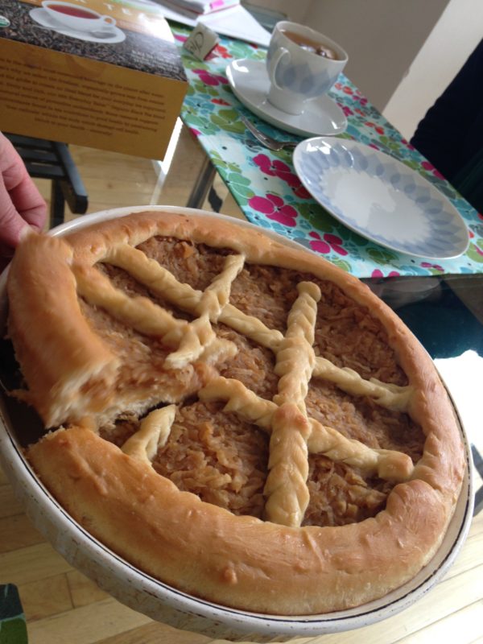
[request] The twisted dough strip at (x=254, y=328) — depth?
[reply] The estimated depth of the twisted dough strip at (x=254, y=328) from the camera is 51 centimeters.
[request] How long is the twisted dough strip at (x=254, y=328), measured along its longest visible side?
[reply] The physical length of the twisted dough strip at (x=254, y=328) comes to roughly 21 centimeters.
[request] From this photo, how wide is the white teacup at (x=301, y=66)?
[reply] From the image, the width of the white teacup at (x=301, y=66) is estimated at 8 centimeters.
[request] wondering how long the apple pie filling at (x=233, y=438) is
[reply] The physical length of the apple pie filling at (x=233, y=438) comes to roughly 22 centimeters.
[request] How long is the golden pie crust at (x=194, y=372) please?
[reply] The real-world length of the golden pie crust at (x=194, y=372) comes to approximately 28 centimeters.
[request] How much does the white oval plate at (x=380, y=198) measure along its longest side?
[reply] At full length, the white oval plate at (x=380, y=198) measures close to 17 centimeters.
[request] What's the depth of the white oval plate at (x=380, y=198) in this frame?
[reply] Seen from the camera, the white oval plate at (x=380, y=198) lies at a depth of 69 centimeters.
